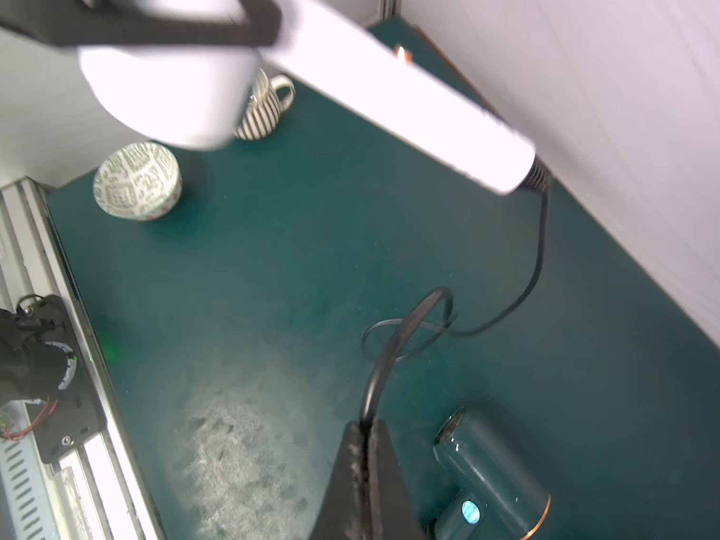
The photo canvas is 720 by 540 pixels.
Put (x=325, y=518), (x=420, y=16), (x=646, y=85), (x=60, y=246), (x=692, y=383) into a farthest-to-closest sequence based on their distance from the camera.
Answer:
1. (x=420, y=16)
2. (x=60, y=246)
3. (x=692, y=383)
4. (x=646, y=85)
5. (x=325, y=518)

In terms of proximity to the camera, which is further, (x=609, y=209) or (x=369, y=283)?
(x=609, y=209)

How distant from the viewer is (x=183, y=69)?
109mm

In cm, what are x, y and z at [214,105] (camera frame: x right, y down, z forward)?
(-5.7, -6.0, 12.3)

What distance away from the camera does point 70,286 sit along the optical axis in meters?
0.486

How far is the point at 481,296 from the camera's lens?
483 millimetres

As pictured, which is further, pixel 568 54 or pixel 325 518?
pixel 568 54

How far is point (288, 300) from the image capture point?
479mm

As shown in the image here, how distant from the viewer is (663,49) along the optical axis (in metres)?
0.364

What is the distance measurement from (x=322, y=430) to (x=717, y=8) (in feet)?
2.017

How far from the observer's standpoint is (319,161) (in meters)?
0.558

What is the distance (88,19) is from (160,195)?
19.67 inches

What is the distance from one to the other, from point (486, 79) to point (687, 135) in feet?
1.053

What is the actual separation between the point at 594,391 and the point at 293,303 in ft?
1.424

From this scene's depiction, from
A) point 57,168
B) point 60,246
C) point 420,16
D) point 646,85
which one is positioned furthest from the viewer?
point 420,16

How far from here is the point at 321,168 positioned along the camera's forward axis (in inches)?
21.78

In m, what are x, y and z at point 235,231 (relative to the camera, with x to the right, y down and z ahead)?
(-0.200, -0.059, 0.514)

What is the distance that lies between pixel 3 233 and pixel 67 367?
265 millimetres

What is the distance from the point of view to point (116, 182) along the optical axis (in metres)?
0.496

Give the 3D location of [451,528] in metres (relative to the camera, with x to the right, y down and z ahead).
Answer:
(0.098, 0.259, 0.353)

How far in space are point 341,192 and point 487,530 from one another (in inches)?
18.71

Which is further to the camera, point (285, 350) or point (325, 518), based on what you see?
point (285, 350)

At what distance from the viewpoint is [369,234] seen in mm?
514
